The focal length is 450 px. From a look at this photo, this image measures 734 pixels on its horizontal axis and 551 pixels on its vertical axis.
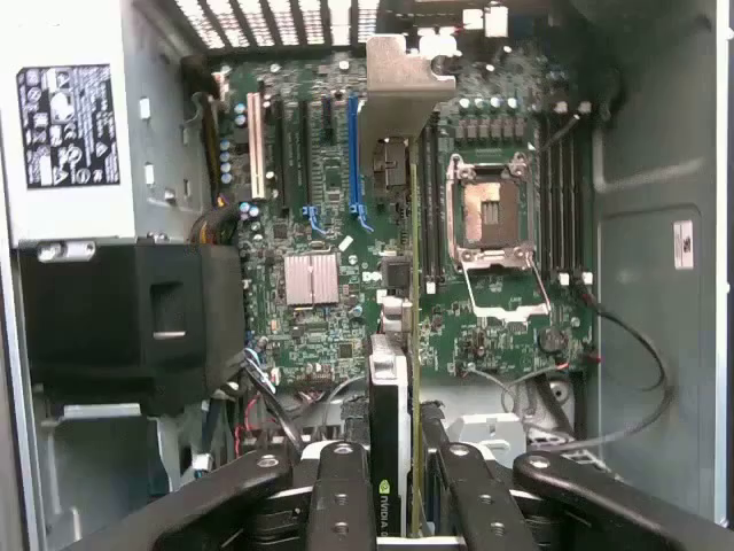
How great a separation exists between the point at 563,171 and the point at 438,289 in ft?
0.492

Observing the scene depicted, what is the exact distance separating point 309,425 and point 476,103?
0.314 m

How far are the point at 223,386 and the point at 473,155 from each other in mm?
277

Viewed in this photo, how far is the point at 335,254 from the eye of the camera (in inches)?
15.41

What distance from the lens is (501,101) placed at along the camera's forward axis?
38.7 centimetres

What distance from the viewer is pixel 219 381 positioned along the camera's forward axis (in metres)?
0.305

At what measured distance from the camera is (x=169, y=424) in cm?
27.6

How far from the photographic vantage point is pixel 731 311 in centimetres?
25.0

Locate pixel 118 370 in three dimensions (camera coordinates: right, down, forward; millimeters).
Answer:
(-137, 49, 249)

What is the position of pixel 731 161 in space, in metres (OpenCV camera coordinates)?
(0.202, -0.066, 0.246)

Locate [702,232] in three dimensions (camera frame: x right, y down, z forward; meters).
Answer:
(0.207, -0.030, 0.274)

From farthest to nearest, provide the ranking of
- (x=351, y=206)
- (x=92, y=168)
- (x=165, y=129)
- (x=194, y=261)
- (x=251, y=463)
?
(x=351, y=206), (x=165, y=129), (x=194, y=261), (x=92, y=168), (x=251, y=463)

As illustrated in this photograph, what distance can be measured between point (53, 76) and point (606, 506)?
0.302 m

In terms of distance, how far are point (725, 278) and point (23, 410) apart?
399 mm

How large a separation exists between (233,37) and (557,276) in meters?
0.328

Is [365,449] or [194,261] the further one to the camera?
[194,261]

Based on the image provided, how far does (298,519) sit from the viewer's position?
0.312 feet

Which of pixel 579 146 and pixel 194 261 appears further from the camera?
pixel 579 146

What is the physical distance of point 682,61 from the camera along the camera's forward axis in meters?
0.284

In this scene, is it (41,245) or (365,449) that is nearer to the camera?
(365,449)

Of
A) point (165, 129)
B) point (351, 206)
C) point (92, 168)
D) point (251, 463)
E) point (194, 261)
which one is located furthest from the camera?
point (351, 206)

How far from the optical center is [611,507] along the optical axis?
82 millimetres

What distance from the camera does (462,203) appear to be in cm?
38.9
